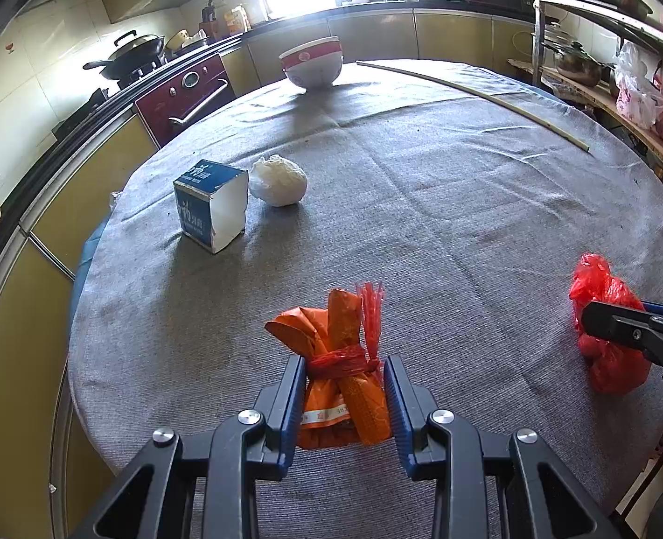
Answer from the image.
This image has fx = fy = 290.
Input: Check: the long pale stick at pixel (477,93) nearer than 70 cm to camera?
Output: yes
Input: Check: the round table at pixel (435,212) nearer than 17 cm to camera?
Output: no
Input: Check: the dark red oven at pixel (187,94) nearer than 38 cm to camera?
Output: no
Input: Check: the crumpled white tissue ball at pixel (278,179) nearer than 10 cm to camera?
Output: no
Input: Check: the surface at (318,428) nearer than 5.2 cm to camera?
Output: no
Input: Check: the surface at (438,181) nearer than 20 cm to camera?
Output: no
